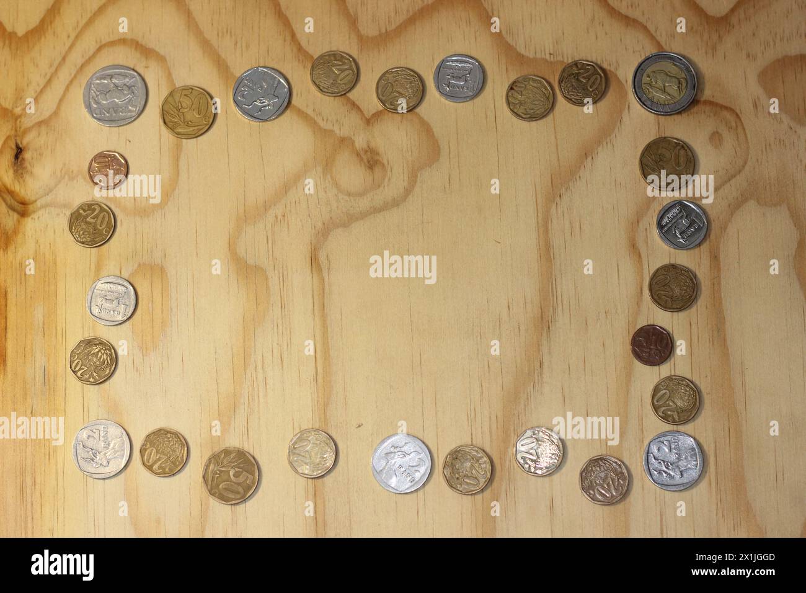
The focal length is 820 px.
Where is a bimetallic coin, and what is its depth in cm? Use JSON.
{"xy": [664, 83], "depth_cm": 32.2}
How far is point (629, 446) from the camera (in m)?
0.32
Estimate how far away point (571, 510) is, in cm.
31.7
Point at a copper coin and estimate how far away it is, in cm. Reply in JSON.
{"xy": [673, 287], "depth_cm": 31.6}
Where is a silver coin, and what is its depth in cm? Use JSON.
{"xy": [115, 95], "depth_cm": 32.8}
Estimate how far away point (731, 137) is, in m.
0.32
